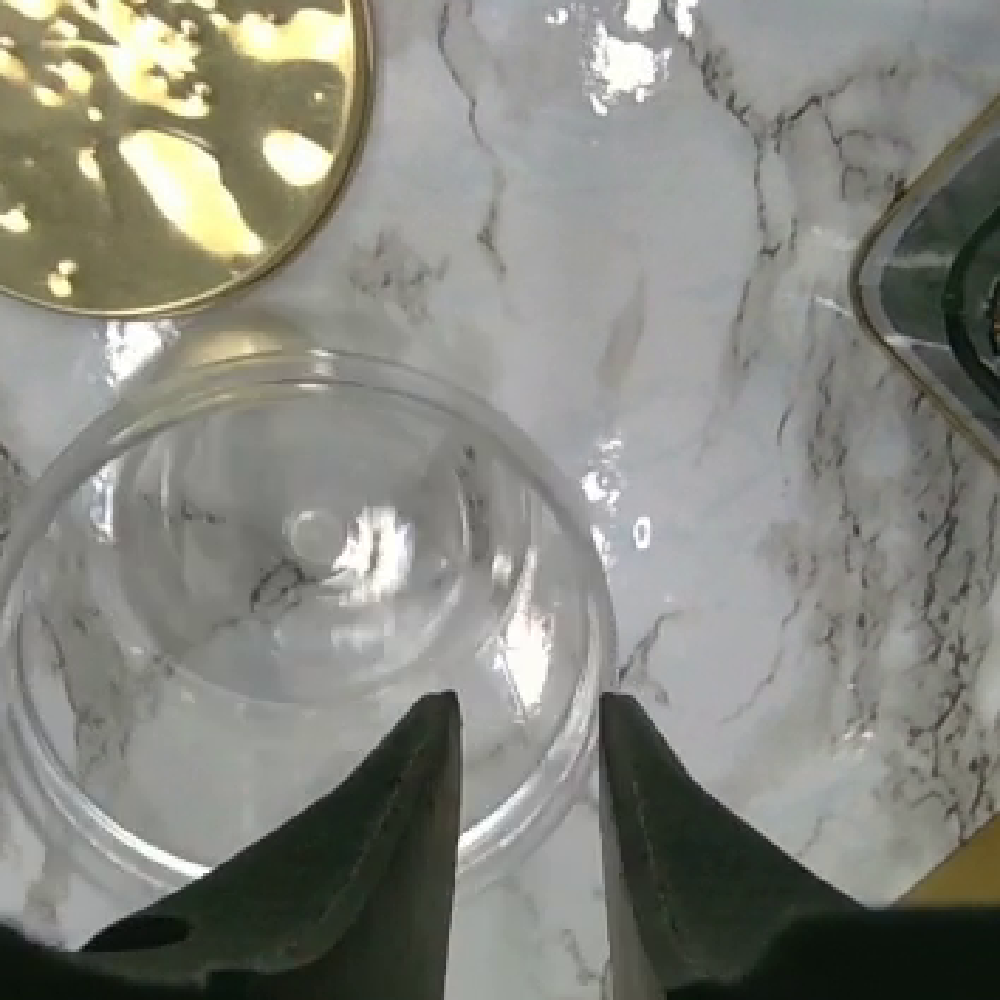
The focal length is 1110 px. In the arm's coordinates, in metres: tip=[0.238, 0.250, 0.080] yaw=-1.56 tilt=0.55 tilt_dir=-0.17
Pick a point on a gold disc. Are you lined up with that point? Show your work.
Gold disc: pixel (97, 88)
Spot straight below the gripper: (503, 562)
Gap right in the picture ~ -0.059 m
Gap up in the picture ~ 0.084 m
Picture right, in the arm's axes = (cos(yaw), sin(yaw)) = (cos(-1.56), sin(-1.56)) = (0.011, -1.000)
Picture up, in the arm's axes = (-sin(yaw), cos(yaw)) = (1.000, 0.011)
Move = gap right * picture right + gap up * picture up = -0.059 * (0.011, -1.000) + 0.084 * (1.000, 0.011) = (0.083, 0.060) m
Goal = tip + move = (0.238, 0.250) + (0.083, 0.060) = (0.321, 0.310) m
Distance to move = sqrt(0.083**2 + 0.060**2) = 0.102 m
Lined up (within 0.02 m)? 0.102 >= 0.02, so no
